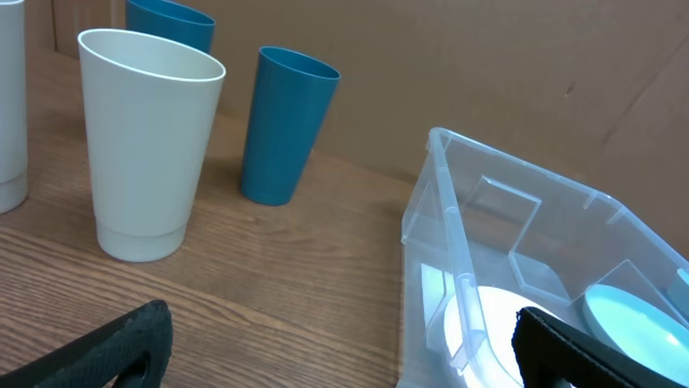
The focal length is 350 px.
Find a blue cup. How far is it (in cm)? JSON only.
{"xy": [297, 81], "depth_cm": 33.7}
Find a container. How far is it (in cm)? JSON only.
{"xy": [518, 237], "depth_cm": 51.1}
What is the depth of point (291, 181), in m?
0.41
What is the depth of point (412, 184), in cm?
62.6
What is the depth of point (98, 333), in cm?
7.2
